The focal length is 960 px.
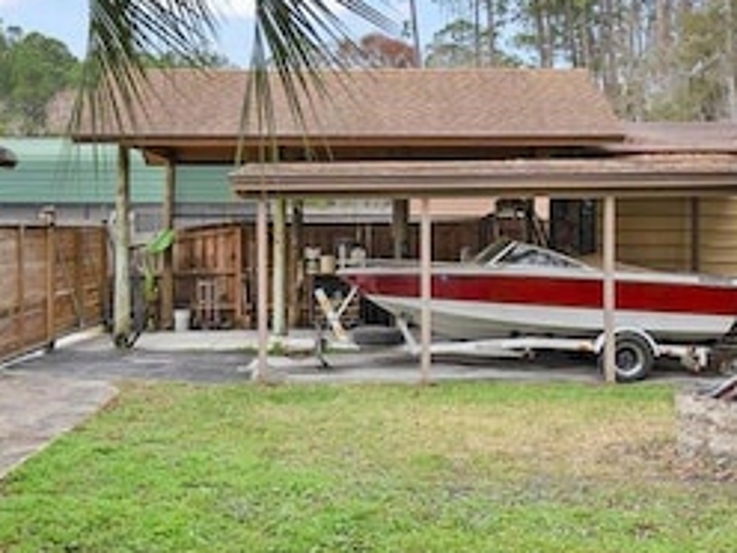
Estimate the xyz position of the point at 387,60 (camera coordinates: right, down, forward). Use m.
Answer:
(0.05, -0.58, 2.57)

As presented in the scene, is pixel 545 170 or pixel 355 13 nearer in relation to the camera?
pixel 355 13

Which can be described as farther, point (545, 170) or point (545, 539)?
point (545, 170)

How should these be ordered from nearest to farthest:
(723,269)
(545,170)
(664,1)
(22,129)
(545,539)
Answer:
(545,539)
(545,170)
(723,269)
(664,1)
(22,129)

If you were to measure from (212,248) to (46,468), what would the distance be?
9444mm

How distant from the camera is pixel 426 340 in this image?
10.1 metres

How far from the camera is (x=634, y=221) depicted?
13.8 metres

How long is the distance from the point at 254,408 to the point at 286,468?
92.6 inches

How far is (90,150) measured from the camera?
3552 millimetres

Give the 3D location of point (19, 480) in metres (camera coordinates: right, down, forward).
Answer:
(-2.17, 1.26, 5.98)

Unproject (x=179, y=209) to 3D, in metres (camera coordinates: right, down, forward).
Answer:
(-4.23, -1.51, 21.53)

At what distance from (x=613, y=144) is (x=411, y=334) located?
13.7 feet

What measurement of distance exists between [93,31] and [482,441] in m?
5.09

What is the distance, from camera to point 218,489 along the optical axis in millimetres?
5861

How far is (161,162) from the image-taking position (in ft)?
49.4

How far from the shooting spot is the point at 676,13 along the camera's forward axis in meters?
24.8

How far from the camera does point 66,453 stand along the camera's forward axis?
22.0 feet

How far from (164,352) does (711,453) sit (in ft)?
25.5

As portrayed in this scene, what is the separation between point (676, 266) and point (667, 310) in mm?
2910

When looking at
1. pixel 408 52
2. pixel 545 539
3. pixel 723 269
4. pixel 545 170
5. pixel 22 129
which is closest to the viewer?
pixel 408 52

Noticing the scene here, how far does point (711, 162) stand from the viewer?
37.1ft

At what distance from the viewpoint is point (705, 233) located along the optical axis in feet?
44.4

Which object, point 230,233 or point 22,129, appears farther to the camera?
point 22,129
